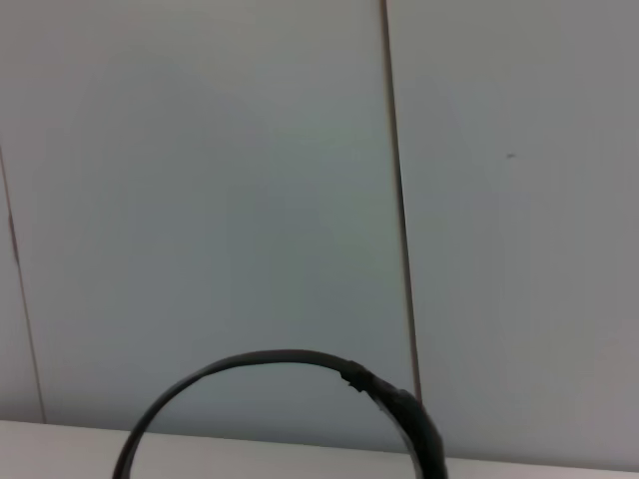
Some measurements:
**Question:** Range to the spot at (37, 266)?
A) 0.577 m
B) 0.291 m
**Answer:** A

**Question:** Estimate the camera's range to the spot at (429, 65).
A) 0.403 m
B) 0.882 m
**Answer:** A

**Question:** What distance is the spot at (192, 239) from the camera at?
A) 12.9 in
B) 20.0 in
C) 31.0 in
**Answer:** B

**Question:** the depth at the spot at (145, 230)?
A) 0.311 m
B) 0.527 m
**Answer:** B

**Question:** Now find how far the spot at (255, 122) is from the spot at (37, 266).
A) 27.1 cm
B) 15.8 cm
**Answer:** A

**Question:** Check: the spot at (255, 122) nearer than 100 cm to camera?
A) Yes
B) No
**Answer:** A

